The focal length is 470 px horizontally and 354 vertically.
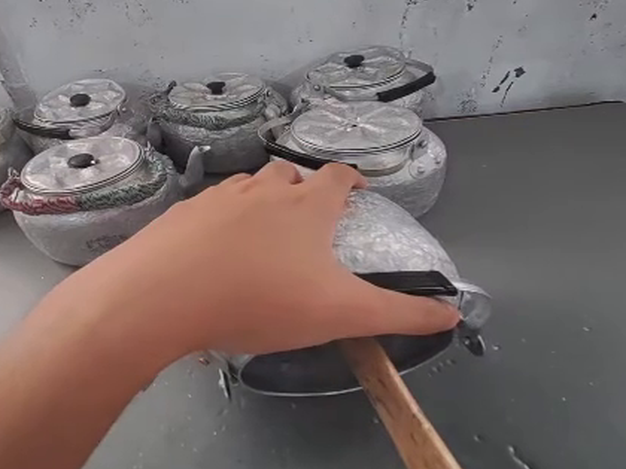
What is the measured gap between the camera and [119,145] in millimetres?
374

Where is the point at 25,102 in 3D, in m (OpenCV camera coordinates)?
(-0.359, -0.217, 0.513)

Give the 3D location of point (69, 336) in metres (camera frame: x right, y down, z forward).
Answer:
(-0.072, 0.040, 0.138)

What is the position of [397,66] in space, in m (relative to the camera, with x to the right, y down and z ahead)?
(0.086, -0.227, 0.469)

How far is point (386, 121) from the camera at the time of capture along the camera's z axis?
1.240 feet

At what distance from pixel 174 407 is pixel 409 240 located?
19.2 centimetres

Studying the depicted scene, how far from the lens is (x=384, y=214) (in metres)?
0.244

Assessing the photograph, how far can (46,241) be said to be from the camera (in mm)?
351

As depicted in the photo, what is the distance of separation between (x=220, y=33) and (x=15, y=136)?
0.275 meters

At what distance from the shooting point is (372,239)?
22.4 cm

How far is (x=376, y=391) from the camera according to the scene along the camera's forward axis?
22.7 centimetres

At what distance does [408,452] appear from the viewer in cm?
21.2

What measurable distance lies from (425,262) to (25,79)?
0.542 meters

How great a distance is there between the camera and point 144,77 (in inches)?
20.29

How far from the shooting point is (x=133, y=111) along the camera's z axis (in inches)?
17.88

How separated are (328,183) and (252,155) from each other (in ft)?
0.850
